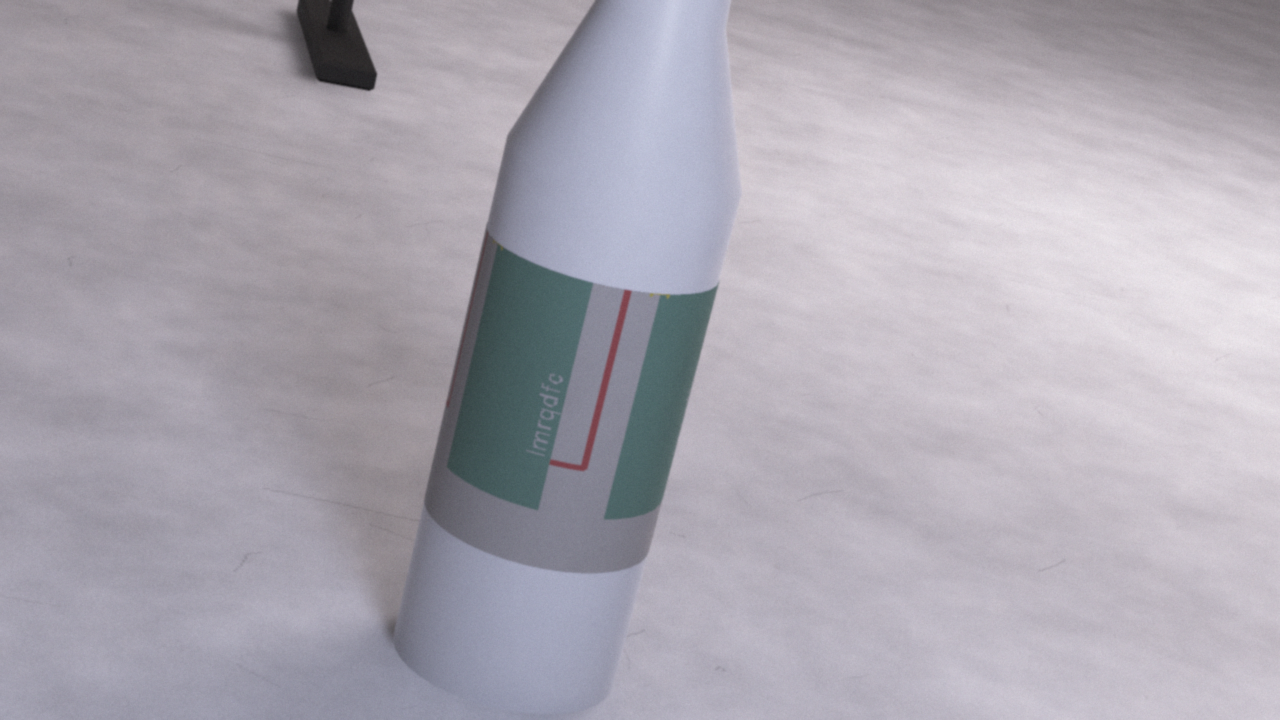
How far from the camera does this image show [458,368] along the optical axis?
0.602m

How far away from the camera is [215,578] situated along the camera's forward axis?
25.18 inches

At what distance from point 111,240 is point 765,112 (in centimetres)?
59.9

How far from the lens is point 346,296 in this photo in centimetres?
89.5

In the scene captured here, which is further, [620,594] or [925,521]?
[925,521]

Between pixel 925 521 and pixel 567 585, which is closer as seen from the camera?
pixel 567 585

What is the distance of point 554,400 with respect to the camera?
582mm

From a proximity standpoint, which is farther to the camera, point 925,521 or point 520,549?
point 925,521

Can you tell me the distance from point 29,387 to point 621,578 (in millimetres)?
228

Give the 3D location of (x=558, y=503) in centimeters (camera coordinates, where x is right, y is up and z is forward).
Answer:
(-2.0, -3.5, 59.0)

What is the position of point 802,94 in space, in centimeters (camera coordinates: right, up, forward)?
(10.2, 16.6, 149.9)

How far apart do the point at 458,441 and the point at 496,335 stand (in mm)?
31

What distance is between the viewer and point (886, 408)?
3.032ft

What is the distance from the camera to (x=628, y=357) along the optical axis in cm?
58.0

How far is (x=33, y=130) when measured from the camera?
3.302ft

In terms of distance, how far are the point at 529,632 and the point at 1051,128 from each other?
1064 millimetres

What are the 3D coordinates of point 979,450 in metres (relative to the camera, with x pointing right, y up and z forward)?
(0.128, -0.034, 0.902)

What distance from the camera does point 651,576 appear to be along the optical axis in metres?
0.712

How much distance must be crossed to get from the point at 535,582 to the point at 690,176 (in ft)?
0.358

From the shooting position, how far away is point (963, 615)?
2.434 feet

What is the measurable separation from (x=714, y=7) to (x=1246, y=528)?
40.8 cm
